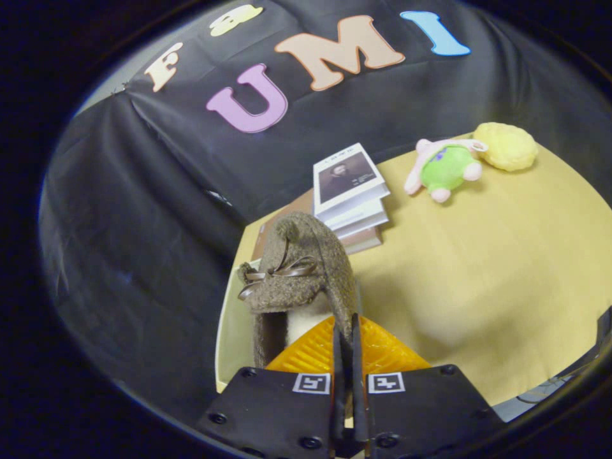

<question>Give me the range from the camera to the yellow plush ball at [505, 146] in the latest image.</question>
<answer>I'd say 27.2 cm.</answer>
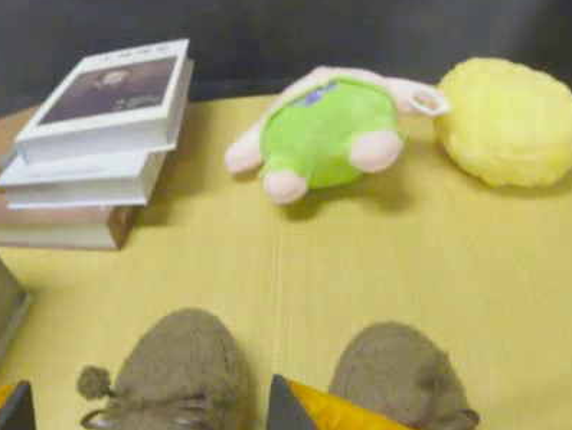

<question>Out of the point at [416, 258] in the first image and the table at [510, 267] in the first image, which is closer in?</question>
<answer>The table at [510, 267] in the first image, by the look of it.</answer>
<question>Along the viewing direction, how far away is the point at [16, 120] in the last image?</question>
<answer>The point at [16, 120] in the last image sits about 55.6 cm away.</answer>
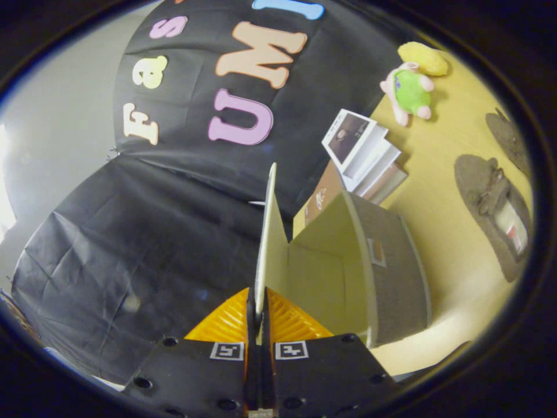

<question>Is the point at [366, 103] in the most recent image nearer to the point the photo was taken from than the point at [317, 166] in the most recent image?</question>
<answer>Yep</answer>
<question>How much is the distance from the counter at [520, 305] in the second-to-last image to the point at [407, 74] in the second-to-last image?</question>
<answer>The distance is about 57.6 cm.</answer>
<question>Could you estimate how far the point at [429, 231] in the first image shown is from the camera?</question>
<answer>About 37.8 cm from the camera.</answer>
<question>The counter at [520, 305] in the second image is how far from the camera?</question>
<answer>It's 34.8 cm away.</answer>
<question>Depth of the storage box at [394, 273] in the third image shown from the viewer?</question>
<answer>About 19.2 cm from the camera.</answer>
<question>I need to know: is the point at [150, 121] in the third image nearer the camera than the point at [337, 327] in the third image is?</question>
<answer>Nope</answer>
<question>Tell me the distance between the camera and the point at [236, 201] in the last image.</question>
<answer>That's 106.9 cm.</answer>
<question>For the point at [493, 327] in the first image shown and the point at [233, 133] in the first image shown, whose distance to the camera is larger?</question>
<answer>I think the point at [233, 133] in the first image shown.</answer>
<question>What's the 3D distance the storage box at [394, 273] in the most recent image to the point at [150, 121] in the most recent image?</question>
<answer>approx 123.5 cm</answer>
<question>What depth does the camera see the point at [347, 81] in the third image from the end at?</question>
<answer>Approximately 54.1 cm.</answer>
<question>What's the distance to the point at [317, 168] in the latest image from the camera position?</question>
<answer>97.1 cm from the camera.</answer>
